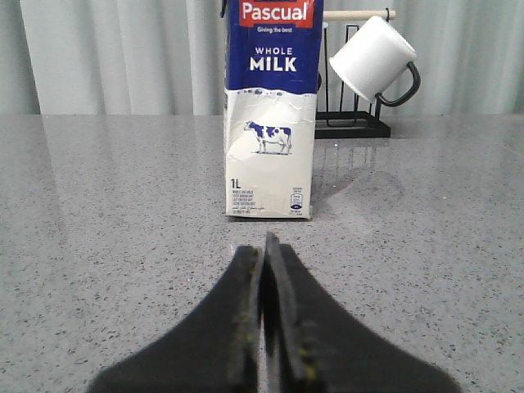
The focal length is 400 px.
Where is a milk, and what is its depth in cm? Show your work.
Pixel: (271, 115)
Opposite edges: (223, 109), (315, 109)
Apparent span = 315 - 223 = 92 px
Actual span ~ 7.3 cm
Distance from the camera = focal length * actual span / apparent span = 400 * 7.3 / 92 = 31.7 cm
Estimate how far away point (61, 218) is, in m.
0.37
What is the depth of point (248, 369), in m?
0.06
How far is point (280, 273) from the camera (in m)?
0.10
